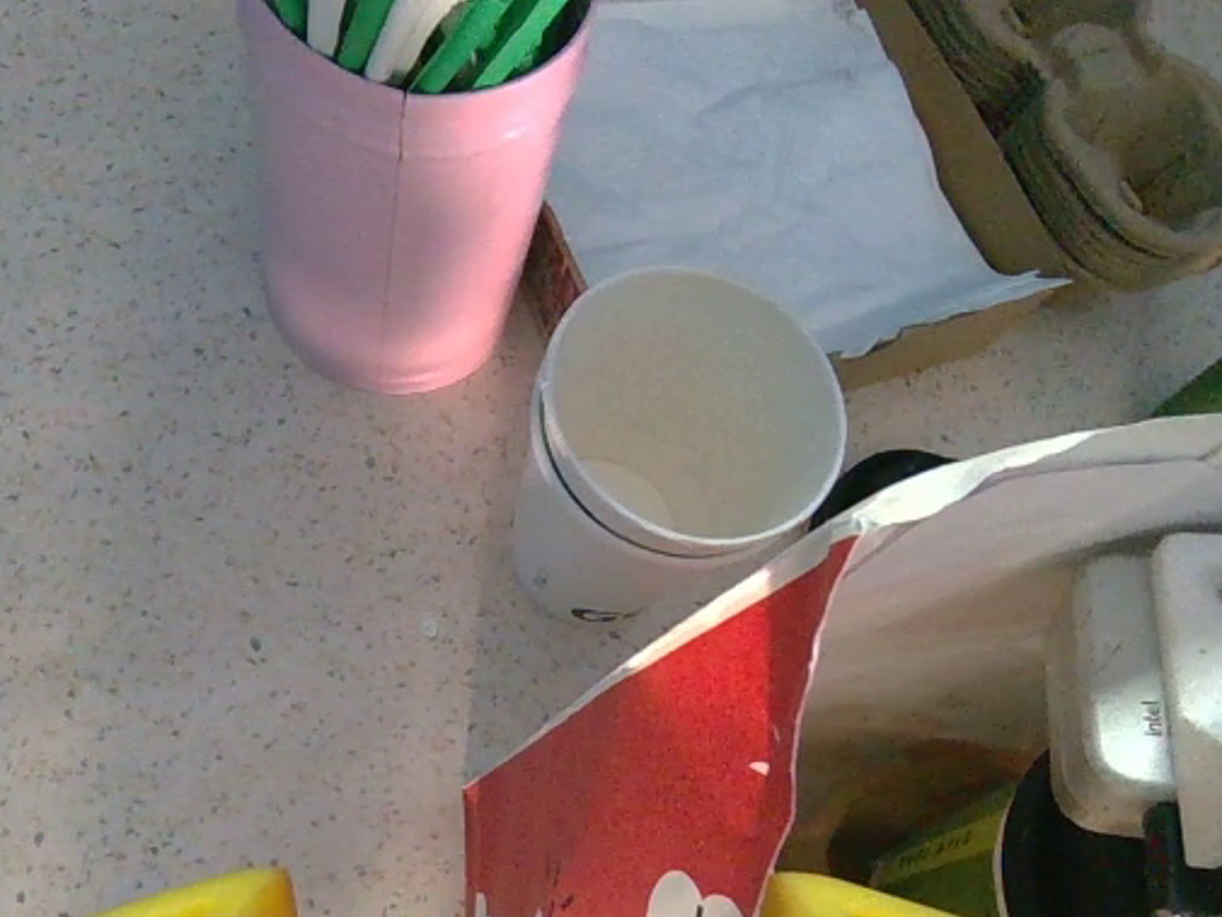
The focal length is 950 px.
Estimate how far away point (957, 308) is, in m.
0.381
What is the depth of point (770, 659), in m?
0.100
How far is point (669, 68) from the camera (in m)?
0.433
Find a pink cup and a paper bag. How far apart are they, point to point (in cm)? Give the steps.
Pink cup: pixel (402, 197), depth ≈ 27.8 cm
Paper bag: pixel (623, 843), depth ≈ 13.6 cm
Difference across the image ≈ 15.8 cm
Depth difference = 27.8 − 13.6 = 14.2 cm
Distance = √(difference across the image² + depth difference²) = √(15.8² + 14.2²) = 21.2 cm
